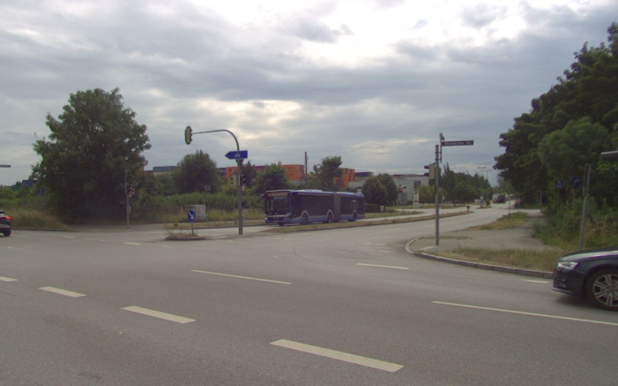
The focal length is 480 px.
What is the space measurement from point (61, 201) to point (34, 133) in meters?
5.64

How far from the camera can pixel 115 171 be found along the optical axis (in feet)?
111

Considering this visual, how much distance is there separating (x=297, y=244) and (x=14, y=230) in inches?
618

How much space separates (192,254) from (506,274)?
9.10m

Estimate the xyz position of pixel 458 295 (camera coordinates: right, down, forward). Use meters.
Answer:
(2.52, 1.71, 8.60)

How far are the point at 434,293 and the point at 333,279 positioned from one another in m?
2.18

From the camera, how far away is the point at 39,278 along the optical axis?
32.1 feet

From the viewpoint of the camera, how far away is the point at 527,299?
824 centimetres

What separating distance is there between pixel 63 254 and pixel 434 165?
553 inches

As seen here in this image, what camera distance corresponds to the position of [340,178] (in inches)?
2731

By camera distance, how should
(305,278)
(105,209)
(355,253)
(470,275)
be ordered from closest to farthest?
(305,278), (470,275), (355,253), (105,209)

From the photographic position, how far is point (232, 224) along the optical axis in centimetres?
3915

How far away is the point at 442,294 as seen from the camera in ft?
28.7

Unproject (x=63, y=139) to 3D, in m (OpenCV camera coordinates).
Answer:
(-18.48, -3.98, 34.33)

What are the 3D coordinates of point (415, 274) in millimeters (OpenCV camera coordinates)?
(2387, 1809, 11331)

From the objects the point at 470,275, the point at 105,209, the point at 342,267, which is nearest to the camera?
the point at 470,275

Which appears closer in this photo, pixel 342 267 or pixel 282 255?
pixel 342 267

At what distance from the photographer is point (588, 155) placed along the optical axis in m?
26.7

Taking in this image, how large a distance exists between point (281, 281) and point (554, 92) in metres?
28.6

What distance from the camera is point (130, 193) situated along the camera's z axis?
32260 millimetres

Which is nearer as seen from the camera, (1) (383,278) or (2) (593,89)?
(1) (383,278)

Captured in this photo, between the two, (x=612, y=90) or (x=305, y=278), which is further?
(x=612, y=90)

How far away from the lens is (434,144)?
19346 mm
